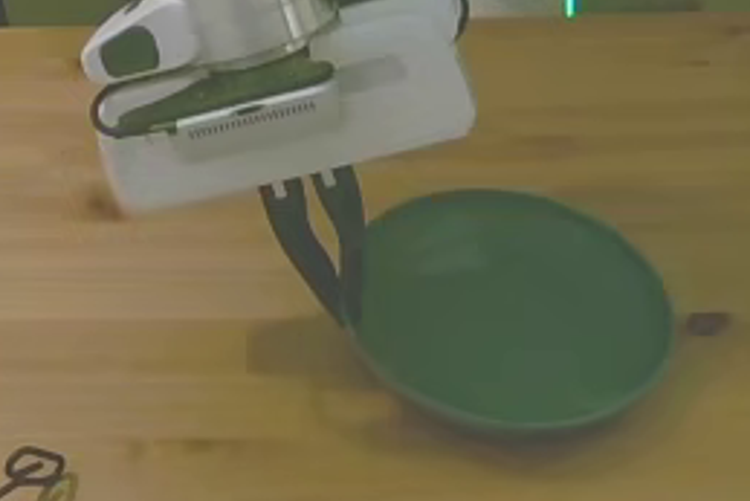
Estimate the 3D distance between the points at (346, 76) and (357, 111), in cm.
1.9
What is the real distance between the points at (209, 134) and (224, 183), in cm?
2.9
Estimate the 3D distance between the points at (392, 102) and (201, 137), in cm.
10.2
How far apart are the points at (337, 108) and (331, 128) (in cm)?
1.2
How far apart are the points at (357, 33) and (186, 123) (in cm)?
10.4
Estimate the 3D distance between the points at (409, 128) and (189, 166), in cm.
11.9
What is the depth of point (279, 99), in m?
0.581
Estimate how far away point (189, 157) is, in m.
0.594
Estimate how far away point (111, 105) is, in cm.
57.7
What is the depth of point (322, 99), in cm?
57.7
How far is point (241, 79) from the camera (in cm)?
56.3
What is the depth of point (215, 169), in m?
0.596
